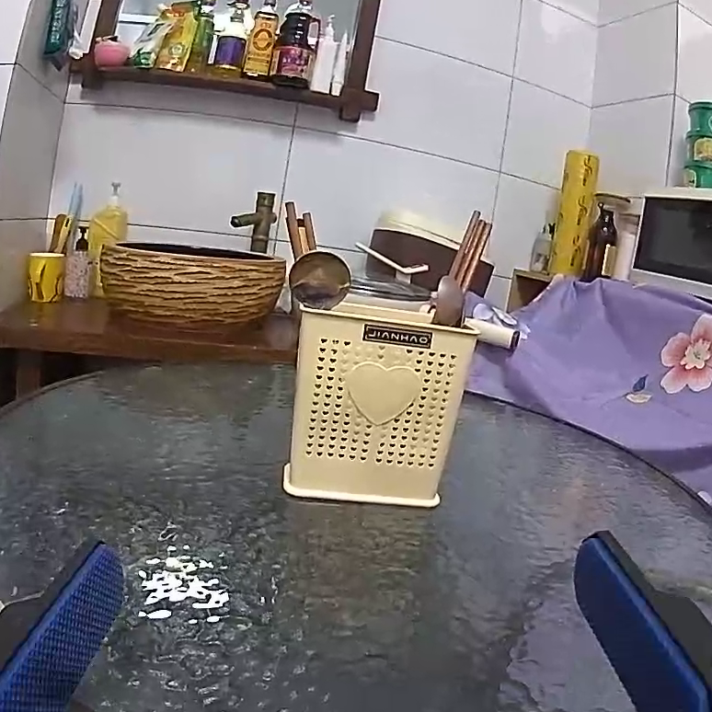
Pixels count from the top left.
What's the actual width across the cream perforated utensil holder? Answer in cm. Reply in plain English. Around 13.0 cm, I'd say.
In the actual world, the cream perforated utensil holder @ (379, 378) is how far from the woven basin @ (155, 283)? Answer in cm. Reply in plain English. About 65.6 cm, straight-line.
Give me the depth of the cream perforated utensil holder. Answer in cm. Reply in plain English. The depth is 43.7 cm.
